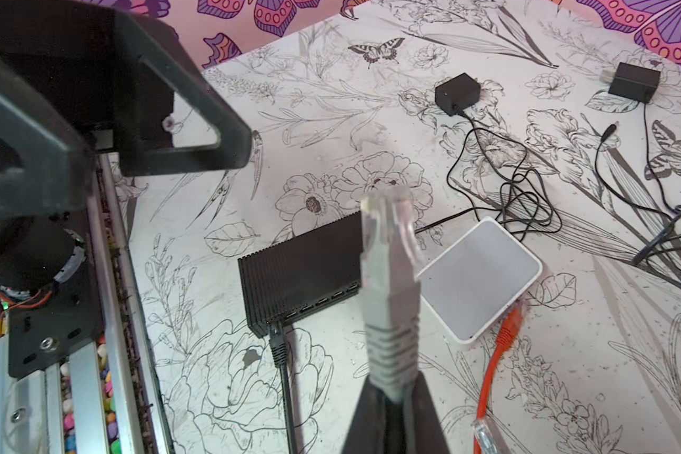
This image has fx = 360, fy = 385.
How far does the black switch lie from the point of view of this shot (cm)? 32.2
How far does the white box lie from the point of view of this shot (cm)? 31.3
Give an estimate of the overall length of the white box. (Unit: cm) 10.3
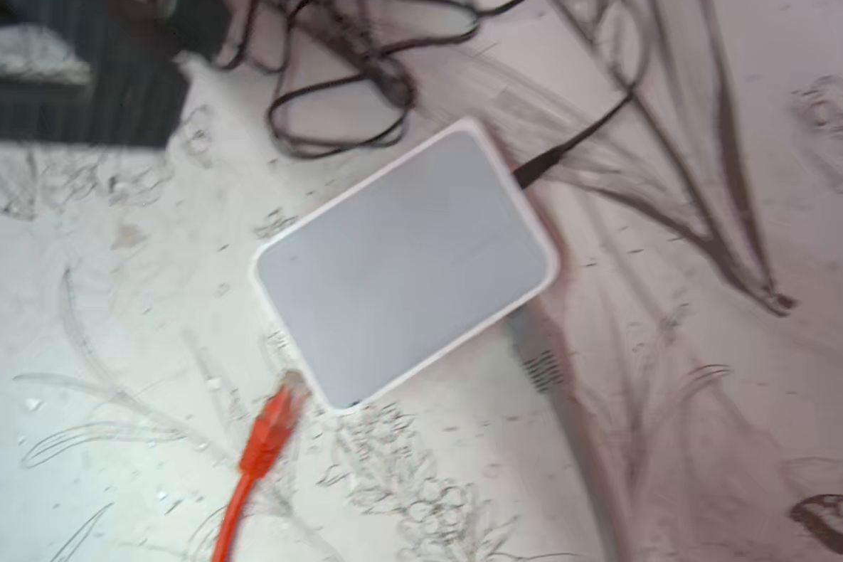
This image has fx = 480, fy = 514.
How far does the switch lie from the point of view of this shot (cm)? 18.3
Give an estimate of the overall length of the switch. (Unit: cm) 10.5
